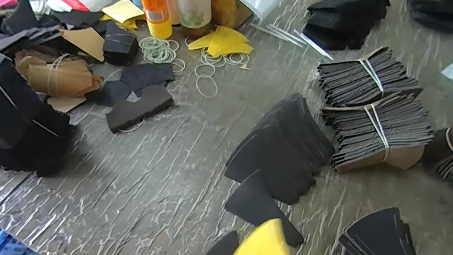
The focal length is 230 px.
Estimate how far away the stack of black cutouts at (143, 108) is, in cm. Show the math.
Opposite edges: (106, 121), (168, 92)
Physical size ≈ 13.8 cm
Apparent size = sqrt((168 - 106)^2 + (121 - 92)^2) = 68 px
Depth = focal length * physical size / apparent size = 230 * 13.8 / 68 = 46.7 cm
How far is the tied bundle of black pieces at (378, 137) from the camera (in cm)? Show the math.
Opposite edges: (325, 123), (429, 124)
Physical size ≈ 18.0 cm
Apparent size = sqrt((429 - 325)^2 + (124 - 123)^2) = 104 px
Depth = focal length * physical size / apparent size = 230 * 18.0 / 104 = 39.8 cm
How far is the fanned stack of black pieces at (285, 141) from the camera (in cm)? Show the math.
Opposite edges: (302, 96), (230, 179)
Physical size ≈ 19.2 cm
Apparent size = sqrt((302 - 230)^2 + (179 - 96)^2) = 110 px
Depth = focal length * physical size / apparent size = 230 * 19.2 / 110 = 40.1 cm
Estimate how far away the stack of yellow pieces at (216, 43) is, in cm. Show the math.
Opposite edges: (188, 46), (248, 39)
Physical size ≈ 14.8 cm
Apparent size = sqrt((248 - 188)^2 + (46 - 39)^2) = 60 px
Depth = focal length * physical size / apparent size = 230 * 14.8 / 60 = 56.7 cm
